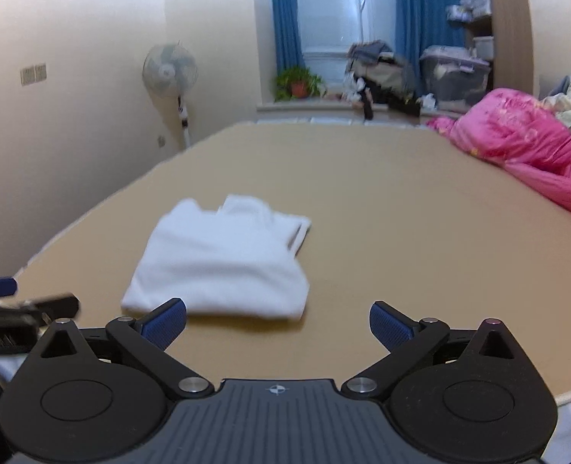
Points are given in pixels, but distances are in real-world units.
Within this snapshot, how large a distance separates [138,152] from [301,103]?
1428 mm

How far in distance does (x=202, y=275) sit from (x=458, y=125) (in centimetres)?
139.2

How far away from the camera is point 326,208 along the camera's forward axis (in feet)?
2.19

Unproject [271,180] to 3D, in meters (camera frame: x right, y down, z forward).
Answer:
(-0.040, -0.150, 0.837)

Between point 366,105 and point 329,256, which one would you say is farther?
point 366,105

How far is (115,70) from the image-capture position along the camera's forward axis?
5.418 ft

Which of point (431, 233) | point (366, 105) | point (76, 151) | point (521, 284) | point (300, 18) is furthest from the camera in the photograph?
point (300, 18)

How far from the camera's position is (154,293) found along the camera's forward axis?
341 millimetres

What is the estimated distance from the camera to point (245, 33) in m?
2.01

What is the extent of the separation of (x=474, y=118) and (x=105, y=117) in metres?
2.31

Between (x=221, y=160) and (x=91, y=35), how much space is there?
1590mm

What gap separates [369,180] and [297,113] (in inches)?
66.60

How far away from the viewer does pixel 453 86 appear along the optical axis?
1.88 meters

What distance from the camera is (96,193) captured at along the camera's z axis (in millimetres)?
1717

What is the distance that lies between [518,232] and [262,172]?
76.7 cm

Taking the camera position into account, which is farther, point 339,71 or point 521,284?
point 339,71

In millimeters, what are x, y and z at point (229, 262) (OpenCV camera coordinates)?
(-73, 39, 371)

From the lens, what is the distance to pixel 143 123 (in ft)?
6.86

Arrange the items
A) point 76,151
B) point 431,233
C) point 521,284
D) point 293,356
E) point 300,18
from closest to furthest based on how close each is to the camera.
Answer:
point 293,356
point 521,284
point 431,233
point 76,151
point 300,18

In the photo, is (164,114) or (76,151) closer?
(76,151)

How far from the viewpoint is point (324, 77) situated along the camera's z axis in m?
2.67

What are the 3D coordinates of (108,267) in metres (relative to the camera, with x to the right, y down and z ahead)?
(-0.318, 0.062, 0.447)

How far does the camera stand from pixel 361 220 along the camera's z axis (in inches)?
24.22
